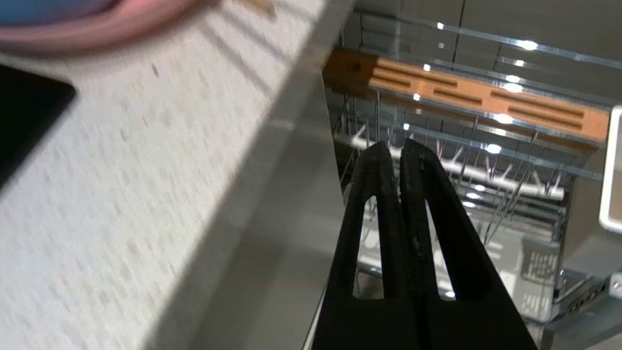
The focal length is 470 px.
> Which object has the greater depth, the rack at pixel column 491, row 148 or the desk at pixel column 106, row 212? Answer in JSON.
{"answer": "rack"}
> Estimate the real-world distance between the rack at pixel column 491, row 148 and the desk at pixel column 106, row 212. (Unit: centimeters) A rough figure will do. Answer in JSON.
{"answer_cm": 48}
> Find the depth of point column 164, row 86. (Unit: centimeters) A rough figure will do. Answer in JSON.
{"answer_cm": 24}
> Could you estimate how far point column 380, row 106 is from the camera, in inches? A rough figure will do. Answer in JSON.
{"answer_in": 24}
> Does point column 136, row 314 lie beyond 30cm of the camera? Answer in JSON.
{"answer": false}
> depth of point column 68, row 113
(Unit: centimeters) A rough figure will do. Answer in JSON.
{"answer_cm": 24}
